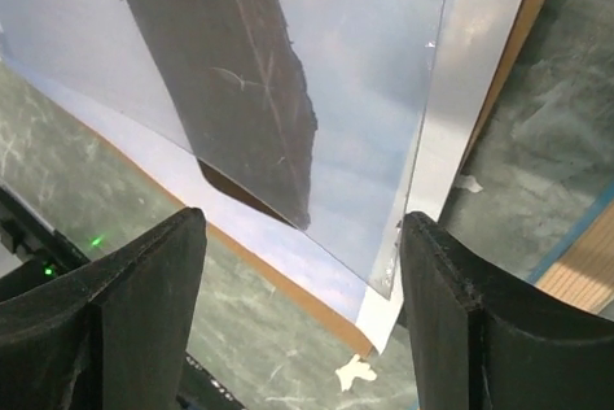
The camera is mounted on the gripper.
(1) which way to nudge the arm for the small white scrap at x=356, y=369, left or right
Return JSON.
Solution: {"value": "right"}
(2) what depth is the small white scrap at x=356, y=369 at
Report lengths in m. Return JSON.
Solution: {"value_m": 0.260}
